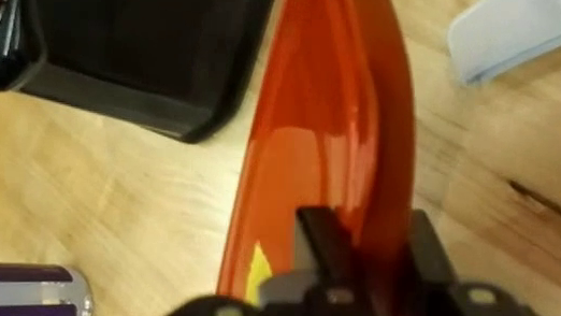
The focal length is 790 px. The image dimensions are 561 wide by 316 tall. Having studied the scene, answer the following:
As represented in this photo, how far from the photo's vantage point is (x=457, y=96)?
318mm

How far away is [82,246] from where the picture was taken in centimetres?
44.3

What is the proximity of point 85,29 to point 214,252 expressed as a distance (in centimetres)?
13.1

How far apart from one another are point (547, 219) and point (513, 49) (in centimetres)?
6.2

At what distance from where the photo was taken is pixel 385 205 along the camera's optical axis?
147mm

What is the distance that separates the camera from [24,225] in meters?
0.479

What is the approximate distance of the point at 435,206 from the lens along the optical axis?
319mm

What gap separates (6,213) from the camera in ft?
1.609

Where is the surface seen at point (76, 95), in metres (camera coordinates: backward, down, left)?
(-0.324, -0.026, 0.085)

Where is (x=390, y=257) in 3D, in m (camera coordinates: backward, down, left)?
(-0.149, 0.019, -0.020)

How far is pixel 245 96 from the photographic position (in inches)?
15.07

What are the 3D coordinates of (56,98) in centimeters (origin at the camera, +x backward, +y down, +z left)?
(-32.2, -2.5, 9.3)

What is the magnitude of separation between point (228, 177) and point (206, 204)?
1.9 centimetres

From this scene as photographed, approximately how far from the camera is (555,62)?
29.7 centimetres

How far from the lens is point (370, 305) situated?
127 millimetres
